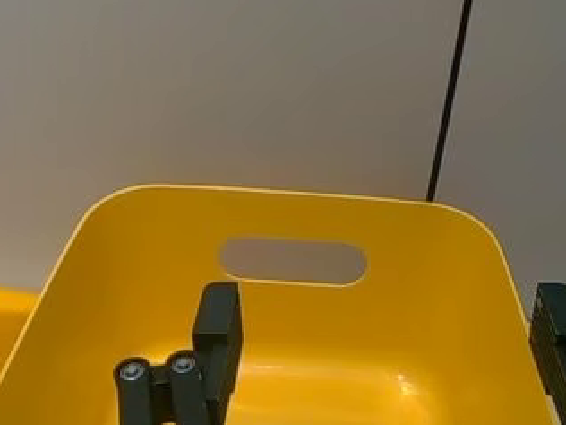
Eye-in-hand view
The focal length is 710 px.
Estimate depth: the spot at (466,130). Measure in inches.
14.6 in

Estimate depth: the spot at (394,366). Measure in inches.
16.3 in

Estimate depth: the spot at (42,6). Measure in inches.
13.5 in

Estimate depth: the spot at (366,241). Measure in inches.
14.7 in

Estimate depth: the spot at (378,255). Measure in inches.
14.9 in

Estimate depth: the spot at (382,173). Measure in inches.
15.4 in

